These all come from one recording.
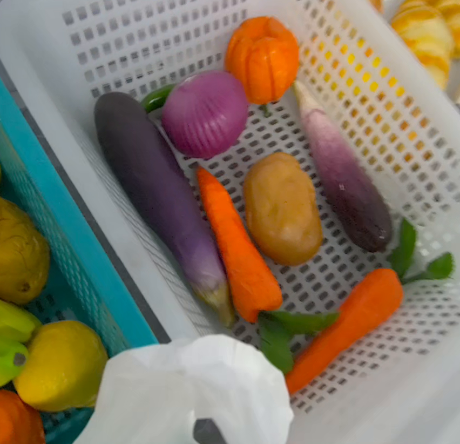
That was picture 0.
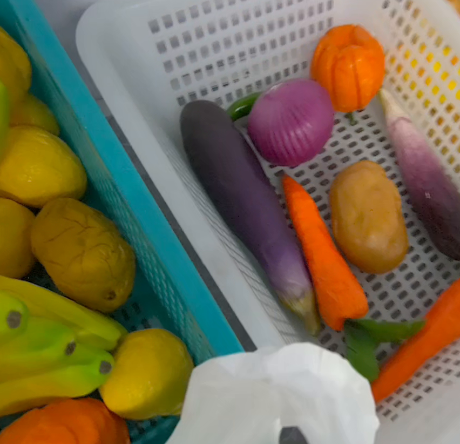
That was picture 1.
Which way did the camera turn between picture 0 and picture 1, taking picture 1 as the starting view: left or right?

right

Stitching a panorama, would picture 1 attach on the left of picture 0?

yes

